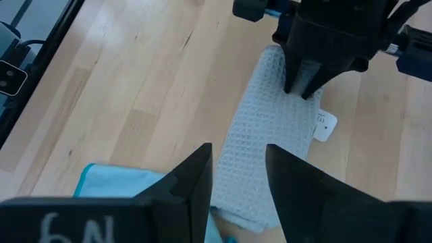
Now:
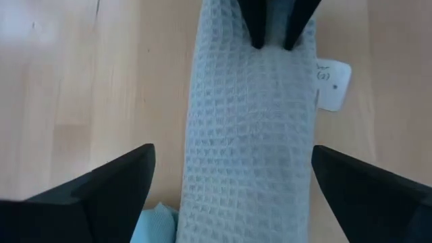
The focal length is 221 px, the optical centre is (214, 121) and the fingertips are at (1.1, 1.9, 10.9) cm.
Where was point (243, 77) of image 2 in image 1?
[275, 106]
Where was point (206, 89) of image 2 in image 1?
[252, 106]
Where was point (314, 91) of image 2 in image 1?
[313, 125]
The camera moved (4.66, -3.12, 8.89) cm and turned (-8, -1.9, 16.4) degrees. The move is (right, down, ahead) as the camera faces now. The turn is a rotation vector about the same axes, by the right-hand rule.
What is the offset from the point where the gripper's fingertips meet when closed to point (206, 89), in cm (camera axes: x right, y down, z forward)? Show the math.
Same point in image 1: (252, 106)
Lens distortion: small
Corrected for the turn = (252, 106) rotated by (8, 1.9, -16.4) degrees = (250, 63)
Shift in x = 250 - 206 = 44 px
Pixels from centre = 250 - 214 = 36 px
Depth = (focal length * move right - pixels from centre * move ahead) / shift = (221 * 4.66 - 36 * 8.89) / 44 = (1029.86 - 320.04) / 44 = 709.82 / 44 = 16.1 cm
Right of the camera = (x - centre x) * depth / focal length = (206 - 214) * 16.1 / 221 = -0.6 cm
Down from the camera = (y - centre y) * depth / focal length = (89 - 121) * 16.1 / 221 = -2.3 cm
Offset = (right, down, depth) - fingertips = (-0.6, -2.3, 16.1) - (1.1, 1.9, 10.9) = (-1.7, -4.2, 5.2) cm
Would closing now pinch that exact spot? no
